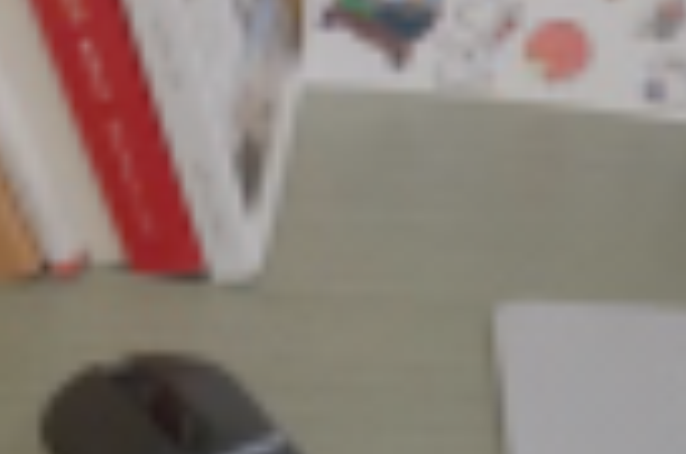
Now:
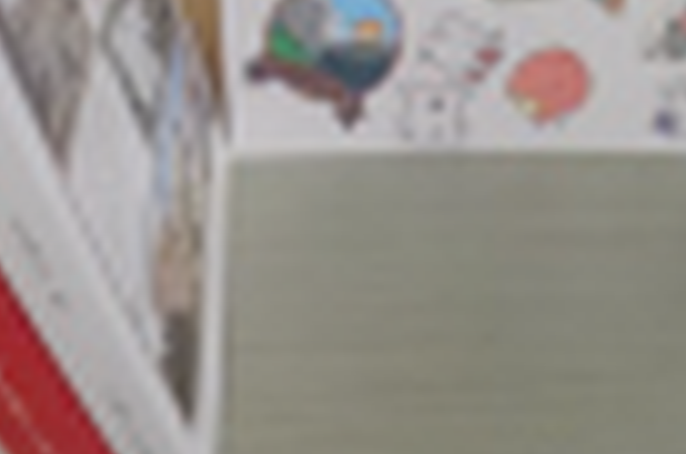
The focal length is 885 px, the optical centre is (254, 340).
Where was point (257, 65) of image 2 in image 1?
[328, 12]
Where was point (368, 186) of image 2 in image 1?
[406, 113]
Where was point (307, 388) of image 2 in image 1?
[340, 226]
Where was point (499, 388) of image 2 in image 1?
[486, 241]
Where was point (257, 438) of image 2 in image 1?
[297, 250]
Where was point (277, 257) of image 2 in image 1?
[329, 148]
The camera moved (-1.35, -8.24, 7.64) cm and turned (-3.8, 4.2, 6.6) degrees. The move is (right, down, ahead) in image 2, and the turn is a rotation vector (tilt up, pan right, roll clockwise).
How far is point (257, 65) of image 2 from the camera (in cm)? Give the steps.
Match in image 1: (328, 12)
Lens distortion: too large to triangulate
Depth by eye ≈ 31.1 cm
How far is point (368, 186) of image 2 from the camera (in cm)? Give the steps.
Match in image 1: (406, 113)
Lens distortion: too large to triangulate
Depth by eye ≈ 32.0 cm
